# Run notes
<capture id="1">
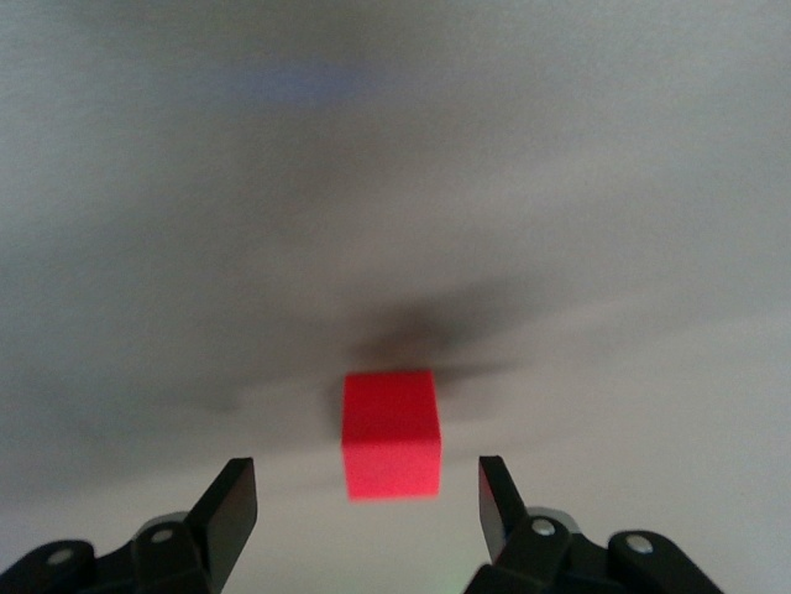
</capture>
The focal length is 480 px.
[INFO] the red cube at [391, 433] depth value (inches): 6
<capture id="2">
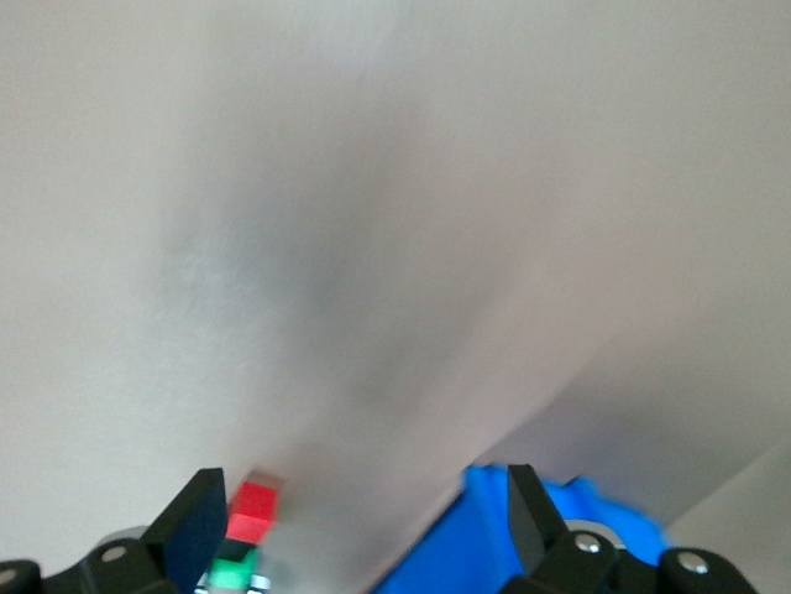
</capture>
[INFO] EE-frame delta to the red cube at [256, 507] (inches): 5 left / 7 down / 11 forward
